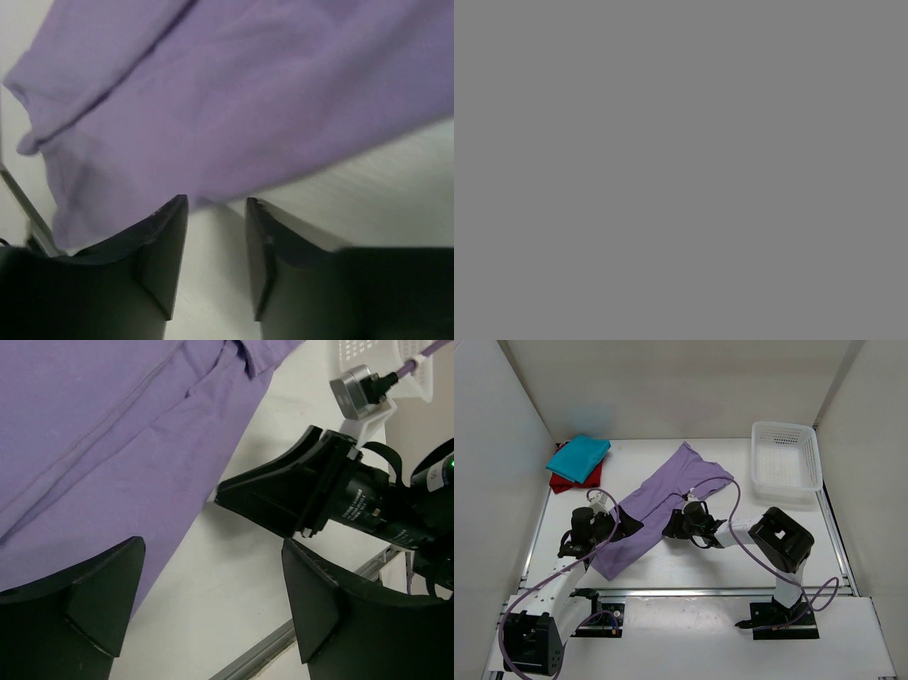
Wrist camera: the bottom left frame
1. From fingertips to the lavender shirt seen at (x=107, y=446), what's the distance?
about 13.5 centimeters
